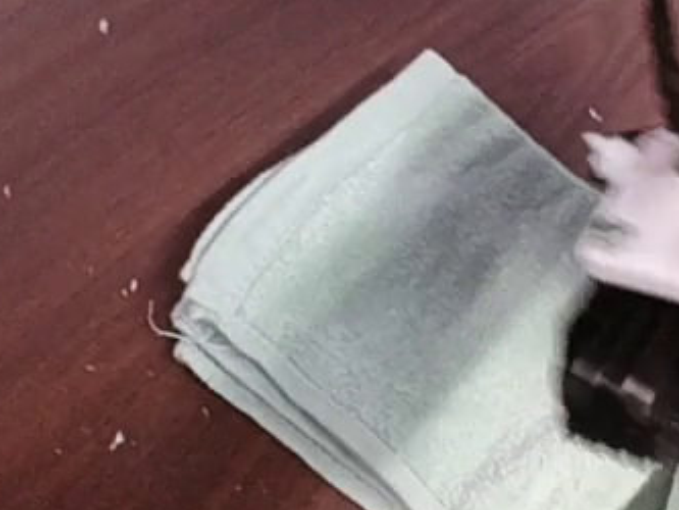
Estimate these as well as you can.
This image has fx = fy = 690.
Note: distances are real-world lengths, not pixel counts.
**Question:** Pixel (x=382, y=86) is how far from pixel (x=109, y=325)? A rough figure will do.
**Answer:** 5 inches

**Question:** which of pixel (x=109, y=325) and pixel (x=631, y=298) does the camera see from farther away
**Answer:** pixel (x=109, y=325)

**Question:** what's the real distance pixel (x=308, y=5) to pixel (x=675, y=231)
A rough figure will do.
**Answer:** 8 inches

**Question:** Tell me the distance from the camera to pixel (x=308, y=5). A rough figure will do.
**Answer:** 11 inches

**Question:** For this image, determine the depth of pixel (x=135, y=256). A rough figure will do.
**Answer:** 8 inches

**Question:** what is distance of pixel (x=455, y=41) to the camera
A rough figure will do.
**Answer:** 11 inches

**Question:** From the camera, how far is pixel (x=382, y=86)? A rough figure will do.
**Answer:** 10 inches

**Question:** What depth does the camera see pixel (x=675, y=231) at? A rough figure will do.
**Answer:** 4 inches

